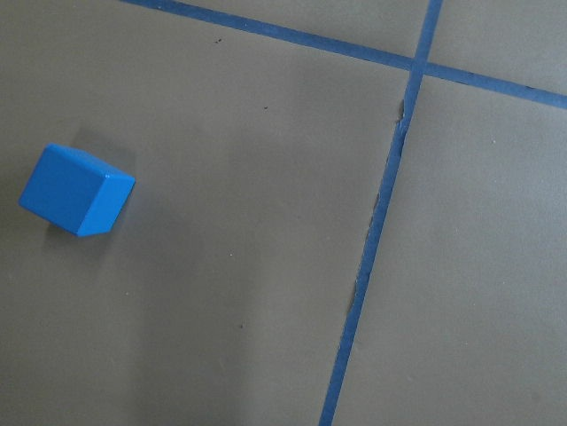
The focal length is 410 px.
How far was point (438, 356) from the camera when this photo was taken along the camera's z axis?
0.331 metres

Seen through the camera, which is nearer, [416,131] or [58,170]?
[58,170]

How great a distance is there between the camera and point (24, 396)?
1.117 ft

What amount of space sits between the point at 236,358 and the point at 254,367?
17 mm

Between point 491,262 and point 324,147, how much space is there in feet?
0.531

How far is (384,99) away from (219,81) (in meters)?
0.133

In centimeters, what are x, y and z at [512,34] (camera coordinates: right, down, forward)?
(18.0, -13.9, 32.0)

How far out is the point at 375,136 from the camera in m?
0.326

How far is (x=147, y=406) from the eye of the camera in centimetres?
33.8

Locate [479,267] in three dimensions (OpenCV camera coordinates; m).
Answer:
(0.157, 0.045, 0.327)

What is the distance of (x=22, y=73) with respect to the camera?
1.087ft

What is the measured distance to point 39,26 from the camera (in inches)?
12.98

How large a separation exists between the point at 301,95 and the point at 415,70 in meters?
0.092

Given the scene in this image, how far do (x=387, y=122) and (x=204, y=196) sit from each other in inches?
6.25

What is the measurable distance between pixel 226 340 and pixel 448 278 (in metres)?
0.187

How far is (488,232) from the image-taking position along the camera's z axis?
12.84 inches

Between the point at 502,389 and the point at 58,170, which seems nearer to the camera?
the point at 58,170

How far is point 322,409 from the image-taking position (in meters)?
0.335

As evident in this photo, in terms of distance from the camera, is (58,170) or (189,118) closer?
(58,170)

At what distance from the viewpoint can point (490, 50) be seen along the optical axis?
1.053 feet

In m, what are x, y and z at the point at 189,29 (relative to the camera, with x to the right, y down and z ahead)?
(-0.076, -0.145, 0.327)
